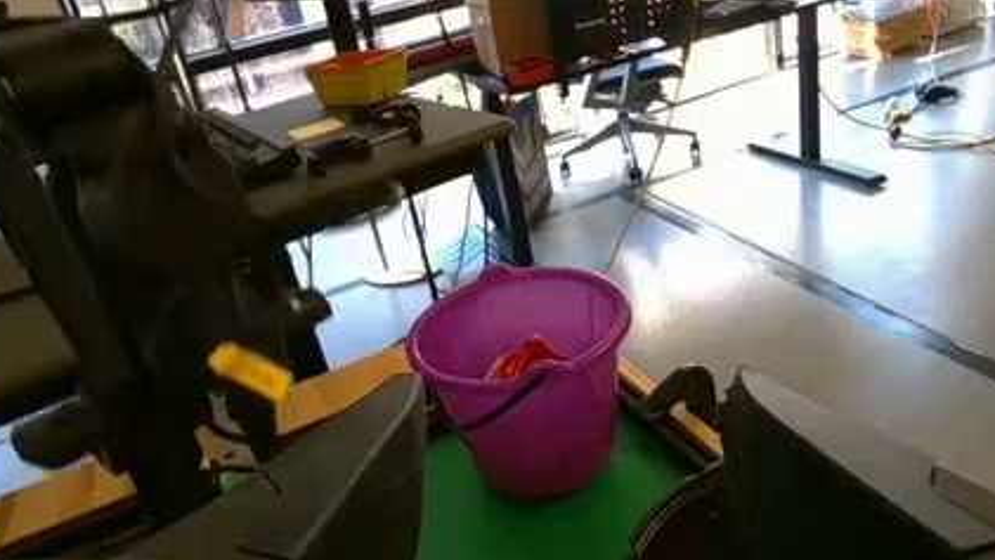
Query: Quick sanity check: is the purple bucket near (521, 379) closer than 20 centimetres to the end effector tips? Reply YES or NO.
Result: NO
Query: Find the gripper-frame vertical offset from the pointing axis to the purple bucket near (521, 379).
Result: 18.3 centimetres down
